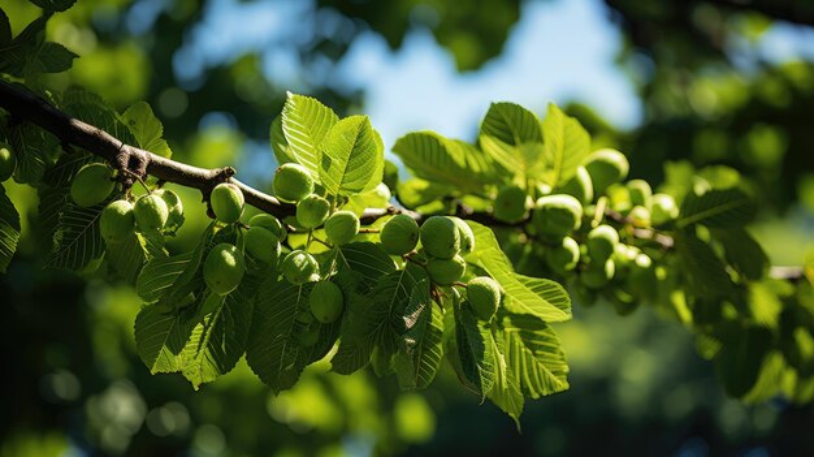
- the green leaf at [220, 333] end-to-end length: 0.08 meters
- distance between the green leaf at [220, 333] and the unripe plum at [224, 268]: 0.07 meters
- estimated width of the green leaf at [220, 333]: 0.04 meters
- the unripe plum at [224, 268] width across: 0.02 meters
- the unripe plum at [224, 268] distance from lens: 0.65 meters
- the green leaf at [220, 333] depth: 0.70 meters
